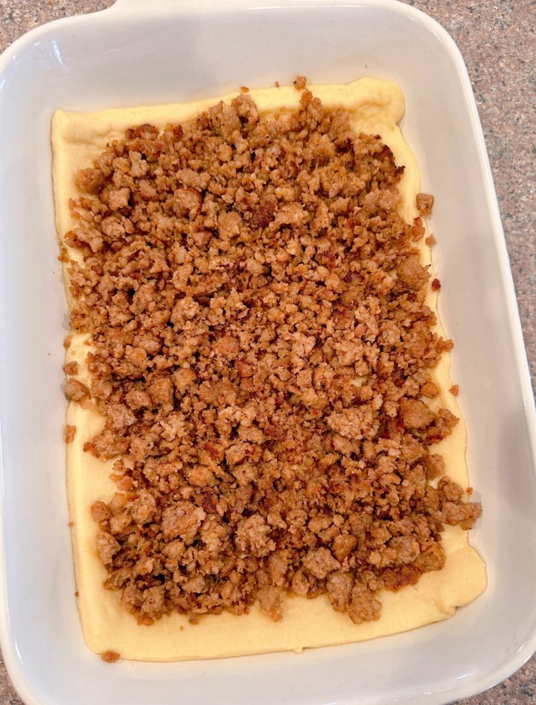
**Question:** i need the depth for the yellow dough border
Use centimetres.
**Answer:** 34.6

**Question:** Say the depth of the point at (38, 314). Use centimetres.
**Answer:** 34.4

**Question:** Estimate how far the yellow dough border located at (98, 485) lies from the point at (523, 518) in the physical scene. Use centimetres.
**Answer:** 21.3

**Question:** What's the straight distance from the point at (38, 314) over to the point at (444, 193), in centimetres?
**Answer:** 22.5

**Question:** Quick sanity check: the point at (523, 518) more than 15 cm out from the camera? Answer yes or no.
**Answer:** yes

**Question:** please estimate depth for the point at (27, 187)
Use centimetres.
**Answer:** 34.8

**Question:** Need depth of the point at (444, 193) from the camera. Use centimetres.
**Answer:** 36.6

